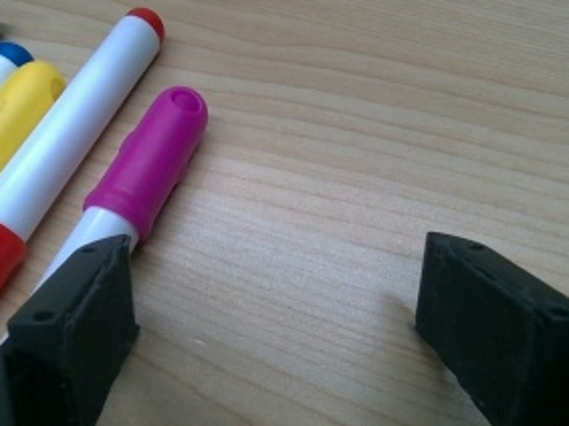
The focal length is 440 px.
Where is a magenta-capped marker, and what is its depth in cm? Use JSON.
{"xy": [124, 204], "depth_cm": 10.7}
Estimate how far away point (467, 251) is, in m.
0.079
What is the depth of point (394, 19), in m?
0.164
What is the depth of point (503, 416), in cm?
6.7
